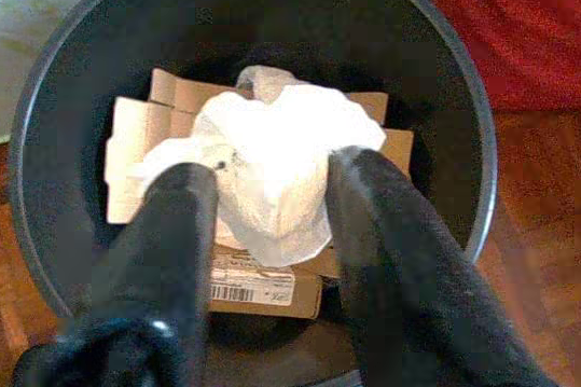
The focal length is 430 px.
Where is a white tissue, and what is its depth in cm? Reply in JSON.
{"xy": [267, 151], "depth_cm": 9.8}
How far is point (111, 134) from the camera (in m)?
0.345
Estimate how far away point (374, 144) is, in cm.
10.4
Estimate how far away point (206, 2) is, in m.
0.304
